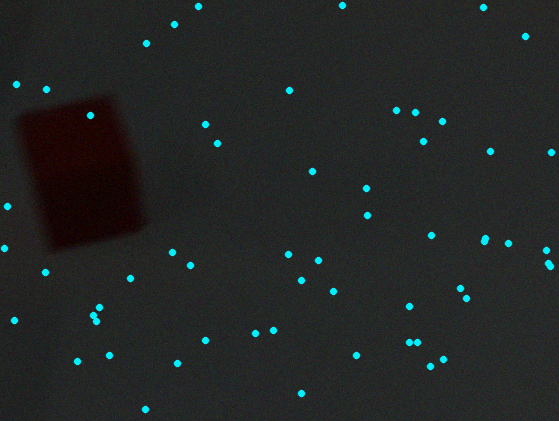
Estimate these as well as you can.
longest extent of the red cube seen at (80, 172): 7 cm.
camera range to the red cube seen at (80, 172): 51 cm.
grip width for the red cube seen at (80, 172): 5 cm.
